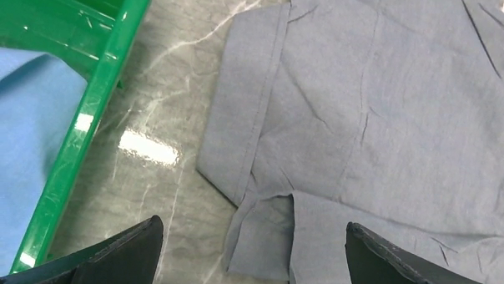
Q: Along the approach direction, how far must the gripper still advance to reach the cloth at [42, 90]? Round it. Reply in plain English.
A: Along where the gripper points, the separation between its tips and the cloth at [42, 90] is 0.08m.
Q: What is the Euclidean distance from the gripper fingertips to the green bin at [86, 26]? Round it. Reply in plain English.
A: The gap between the jaw tips and the green bin at [86, 26] is about 0.20m.
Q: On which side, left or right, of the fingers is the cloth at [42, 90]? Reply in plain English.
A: With the gripper as reference, the cloth at [42, 90] sits to the left.
